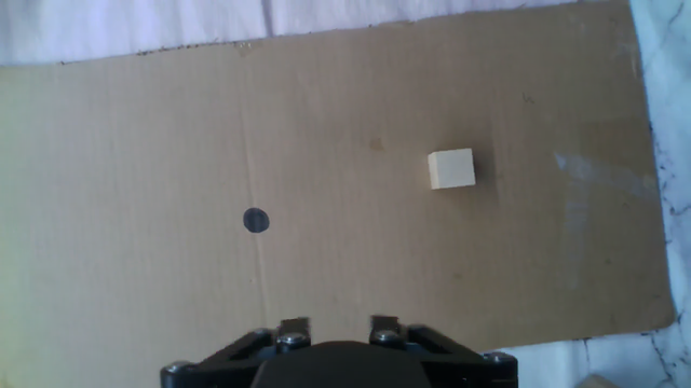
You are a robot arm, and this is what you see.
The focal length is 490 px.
- Before I do anything, I need to know how wide the block at [451, 170] is. (Unit: centimetres) Return JSON.
- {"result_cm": 3.5}
